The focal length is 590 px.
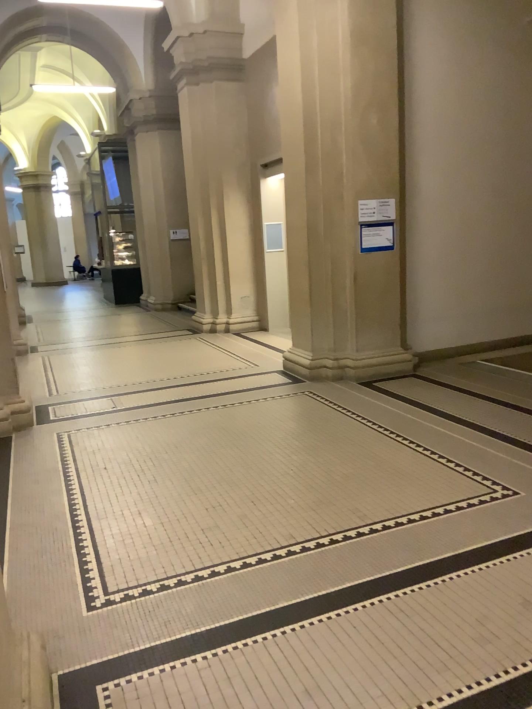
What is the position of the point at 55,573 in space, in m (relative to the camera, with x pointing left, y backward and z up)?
(0.97, -2.72, -1.05)

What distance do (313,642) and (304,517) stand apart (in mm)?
1004

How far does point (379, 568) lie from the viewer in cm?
266

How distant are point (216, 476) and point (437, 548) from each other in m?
1.53

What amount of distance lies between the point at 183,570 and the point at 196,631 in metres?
0.44

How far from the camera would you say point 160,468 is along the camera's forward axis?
3980 millimetres

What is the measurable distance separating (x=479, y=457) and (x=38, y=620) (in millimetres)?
2769

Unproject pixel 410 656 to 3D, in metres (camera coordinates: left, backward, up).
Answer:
(-0.52, -2.10, -1.11)

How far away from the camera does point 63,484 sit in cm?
376

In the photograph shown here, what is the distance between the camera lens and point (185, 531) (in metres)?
3.08

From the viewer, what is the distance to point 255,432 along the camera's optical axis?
4.62 meters

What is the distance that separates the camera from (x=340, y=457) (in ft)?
13.2

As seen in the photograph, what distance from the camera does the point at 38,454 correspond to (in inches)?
171

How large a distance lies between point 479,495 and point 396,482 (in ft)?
1.59

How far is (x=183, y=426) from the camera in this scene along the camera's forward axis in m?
4.84

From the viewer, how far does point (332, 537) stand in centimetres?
295

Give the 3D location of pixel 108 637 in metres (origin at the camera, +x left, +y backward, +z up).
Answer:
(0.61, -2.28, -1.13)
